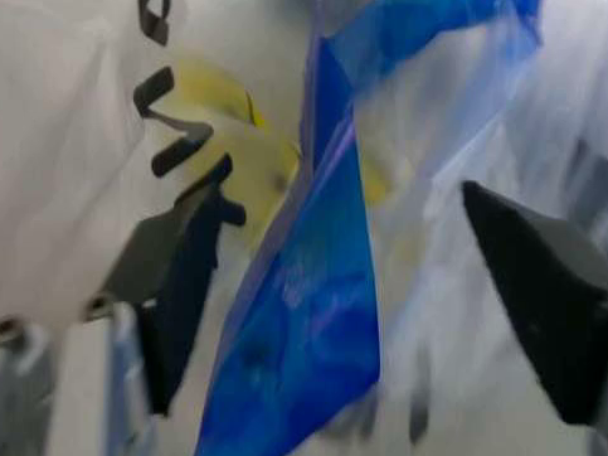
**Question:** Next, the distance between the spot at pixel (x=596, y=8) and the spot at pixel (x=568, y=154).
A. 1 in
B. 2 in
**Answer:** B

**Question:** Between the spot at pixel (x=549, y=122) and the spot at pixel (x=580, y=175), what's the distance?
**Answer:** 1 in.

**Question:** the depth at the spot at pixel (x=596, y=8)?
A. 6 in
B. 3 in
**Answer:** A

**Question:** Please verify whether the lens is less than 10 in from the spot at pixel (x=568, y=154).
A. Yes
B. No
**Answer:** A

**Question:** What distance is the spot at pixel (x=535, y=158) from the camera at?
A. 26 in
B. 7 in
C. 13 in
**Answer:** B

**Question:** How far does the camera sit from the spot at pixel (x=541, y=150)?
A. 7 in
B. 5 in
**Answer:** A

